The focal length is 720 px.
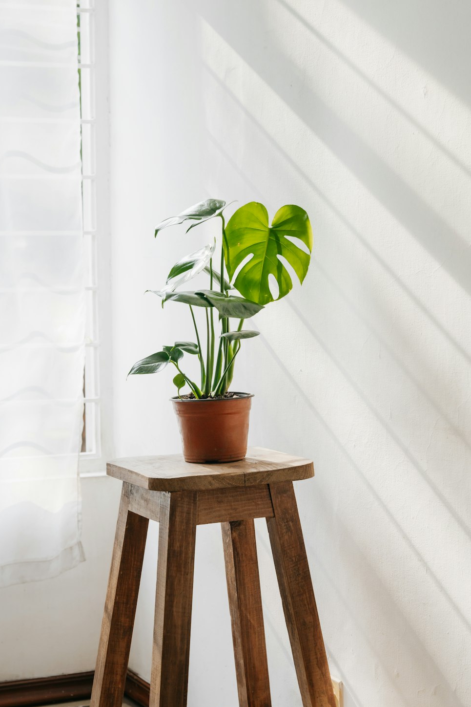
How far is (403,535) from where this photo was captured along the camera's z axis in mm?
1162

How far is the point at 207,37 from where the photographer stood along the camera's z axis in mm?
1656

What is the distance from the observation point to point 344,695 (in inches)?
50.9

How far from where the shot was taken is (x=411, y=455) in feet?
3.76

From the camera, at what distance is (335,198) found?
129cm

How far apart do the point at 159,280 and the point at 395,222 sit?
2.76 ft

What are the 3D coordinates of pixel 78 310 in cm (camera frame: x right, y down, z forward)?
(-42, -11, 193)

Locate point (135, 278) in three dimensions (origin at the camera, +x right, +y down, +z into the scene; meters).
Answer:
(-0.28, -0.21, 2.00)

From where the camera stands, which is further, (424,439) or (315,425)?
(315,425)

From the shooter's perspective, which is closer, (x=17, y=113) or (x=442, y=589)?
(x=442, y=589)

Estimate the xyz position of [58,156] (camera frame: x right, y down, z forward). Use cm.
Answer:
(-47, -52, 191)

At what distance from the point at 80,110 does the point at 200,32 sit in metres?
0.57

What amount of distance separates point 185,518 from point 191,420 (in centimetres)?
16

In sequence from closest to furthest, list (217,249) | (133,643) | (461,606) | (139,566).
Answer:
(461,606)
(139,566)
(217,249)
(133,643)

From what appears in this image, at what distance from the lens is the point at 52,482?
1905 mm

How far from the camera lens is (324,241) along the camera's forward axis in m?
1.33

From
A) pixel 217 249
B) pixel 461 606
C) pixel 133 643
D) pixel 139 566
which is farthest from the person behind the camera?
pixel 133 643

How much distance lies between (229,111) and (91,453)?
1.08 metres

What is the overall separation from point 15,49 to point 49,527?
124 centimetres

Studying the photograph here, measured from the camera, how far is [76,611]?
6.76 ft

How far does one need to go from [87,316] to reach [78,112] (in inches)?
23.1

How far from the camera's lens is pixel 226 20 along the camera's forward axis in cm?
159

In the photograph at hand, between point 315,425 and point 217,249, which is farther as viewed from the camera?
point 217,249
